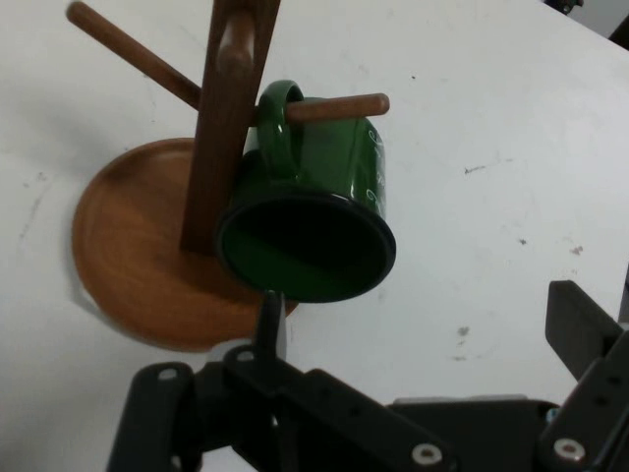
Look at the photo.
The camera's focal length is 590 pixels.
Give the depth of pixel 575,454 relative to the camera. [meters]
Its depth is about 0.090 meters.
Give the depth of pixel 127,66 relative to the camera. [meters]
Its depth is about 0.438 meters.
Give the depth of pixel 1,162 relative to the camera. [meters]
Its depth is about 0.374 meters.
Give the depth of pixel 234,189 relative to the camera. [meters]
Its depth is about 0.292 meters.
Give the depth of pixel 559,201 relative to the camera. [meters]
Its depth is about 0.501 meters.
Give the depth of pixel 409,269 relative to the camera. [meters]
Its depth is about 0.425 meters.
